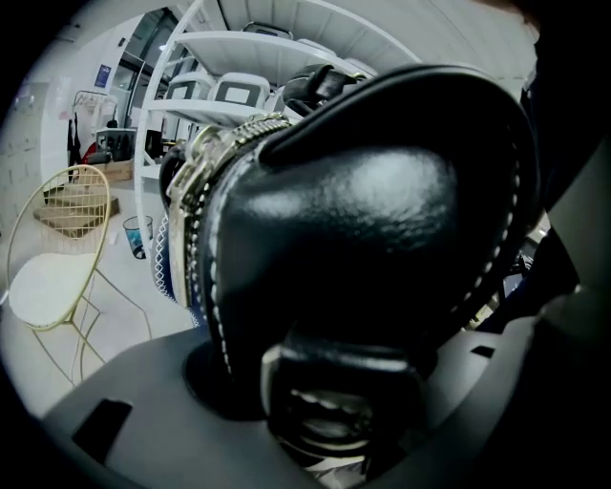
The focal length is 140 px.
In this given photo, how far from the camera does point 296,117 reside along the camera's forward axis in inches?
26.87

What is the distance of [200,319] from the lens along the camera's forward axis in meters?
0.260
